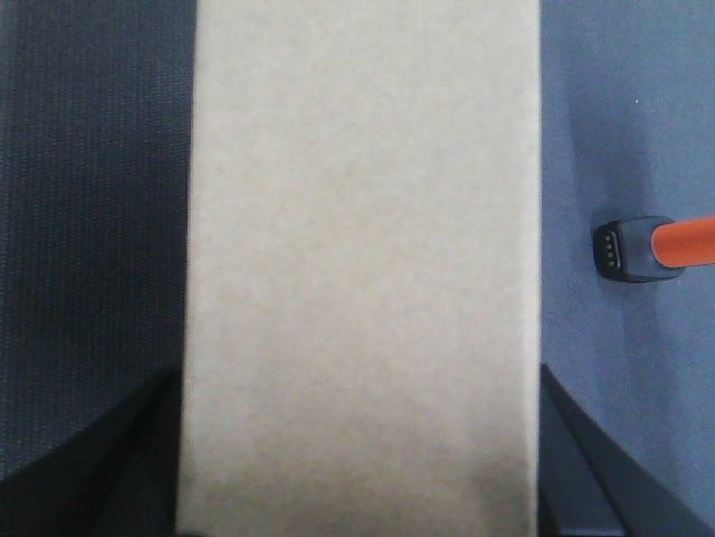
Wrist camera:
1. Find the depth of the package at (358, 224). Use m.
0.077 m
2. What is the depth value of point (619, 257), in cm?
32.1 cm
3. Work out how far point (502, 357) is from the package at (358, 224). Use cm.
2.7 cm
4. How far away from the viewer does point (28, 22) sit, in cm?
19.1 cm
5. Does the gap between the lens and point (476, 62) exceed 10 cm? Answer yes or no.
No
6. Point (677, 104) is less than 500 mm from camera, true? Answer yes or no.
Yes
